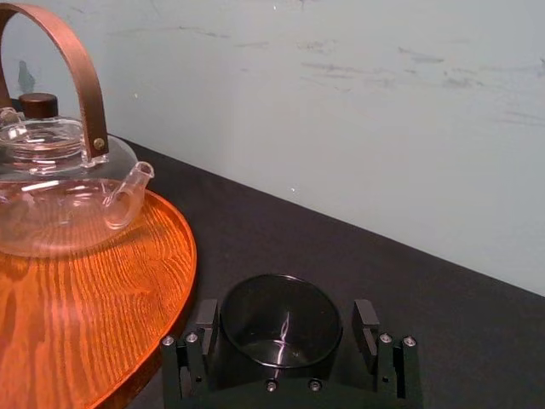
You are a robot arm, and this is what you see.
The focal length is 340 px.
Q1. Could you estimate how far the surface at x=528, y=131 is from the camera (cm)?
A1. Close to 27.9 cm.

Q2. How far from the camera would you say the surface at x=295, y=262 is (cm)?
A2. 32.3 cm.

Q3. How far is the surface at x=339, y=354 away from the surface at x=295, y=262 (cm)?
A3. Roughly 10.5 cm.

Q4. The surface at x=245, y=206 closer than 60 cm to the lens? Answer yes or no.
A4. yes

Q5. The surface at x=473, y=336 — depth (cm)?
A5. Close to 26.2 cm.

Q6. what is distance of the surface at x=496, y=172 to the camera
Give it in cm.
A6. Depth: 30.1 cm.

